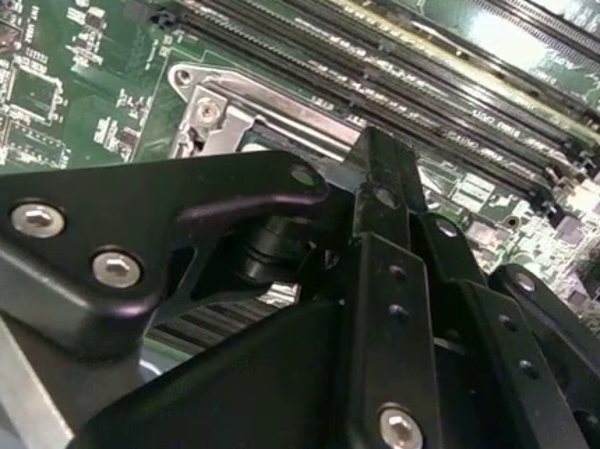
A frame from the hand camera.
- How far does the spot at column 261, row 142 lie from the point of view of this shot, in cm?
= 18.8
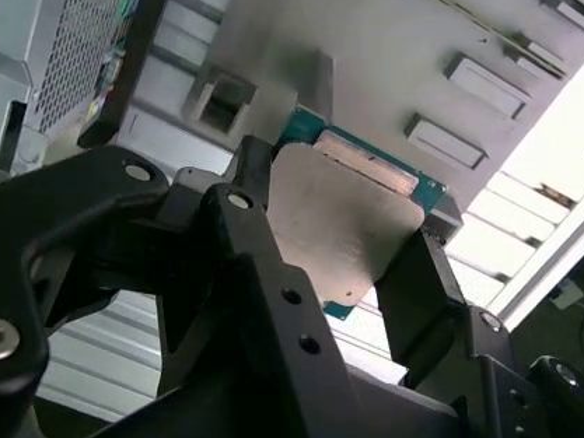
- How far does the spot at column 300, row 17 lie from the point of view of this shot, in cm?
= 35.6
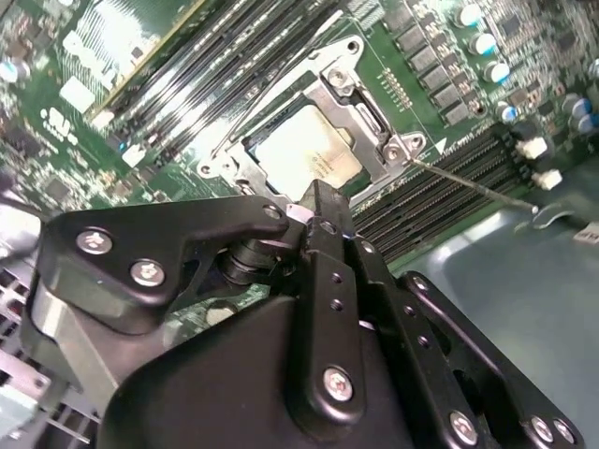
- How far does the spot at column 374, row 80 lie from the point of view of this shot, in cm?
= 17.3
